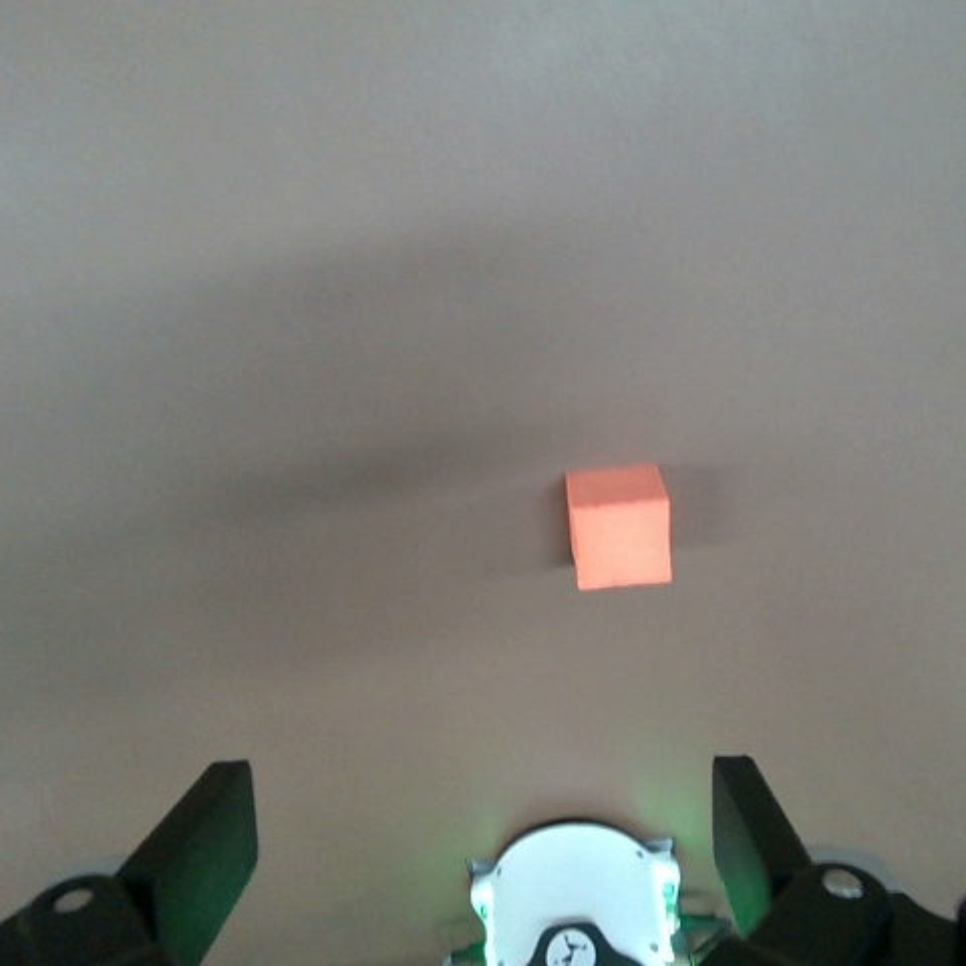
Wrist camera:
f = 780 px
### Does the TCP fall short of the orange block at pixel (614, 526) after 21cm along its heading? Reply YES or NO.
YES

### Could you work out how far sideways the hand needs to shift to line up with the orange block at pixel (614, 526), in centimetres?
6.3cm to the right

